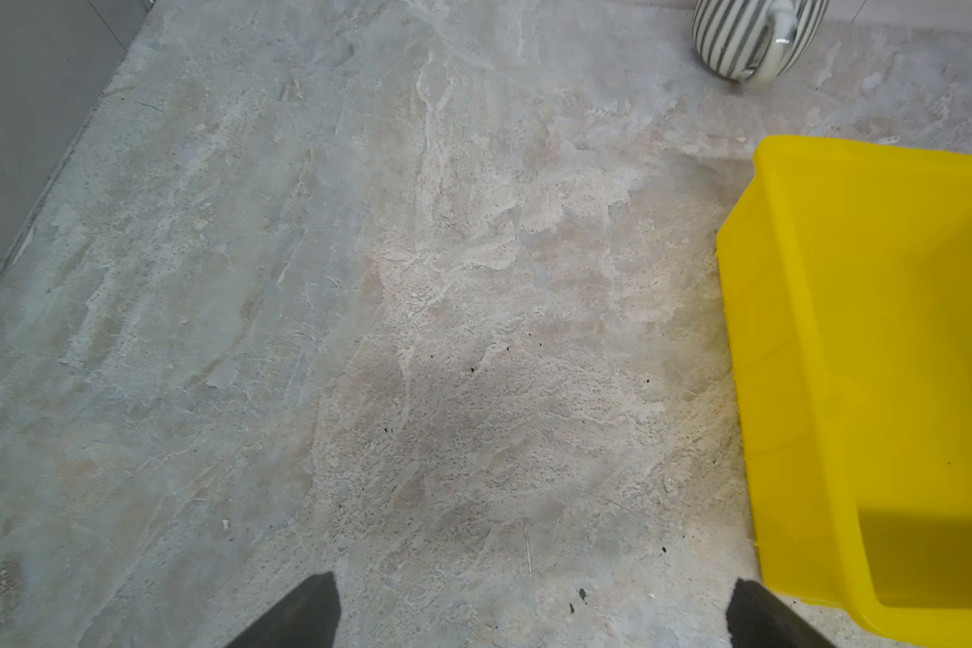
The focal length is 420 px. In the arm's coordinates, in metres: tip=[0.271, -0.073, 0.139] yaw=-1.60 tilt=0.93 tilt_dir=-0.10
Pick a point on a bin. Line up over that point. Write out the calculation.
Bin: pixel (927, 345)
Spot straight below the gripper: (523, 561)
Error right in the picture ≈ 0.268 m
Error up in the picture ≈ 0.119 m
Picture right, in the arm's axes = (cos(yaw), sin(yaw)) = (cos(-1.60), sin(-1.60)) = (-0.029, -1.000)
Picture up, in the arm's axes = (-sin(yaw), cos(yaw)) = (1.000, -0.029)
Move = error right × picture right + error up × picture up = 0.268 × (-0.029, -1.000) + 0.119 × (1.000, -0.029) = (0.111, -0.271) m
Goal = tip + move = (0.271, -0.073) + (0.111, -0.271) = (0.382, -0.344) m
Distance to move = √(0.111² + (-0.271)²) = 0.293 m
Lined up already (within 0.02 m)? 0.293 ≥ 0.02, so no
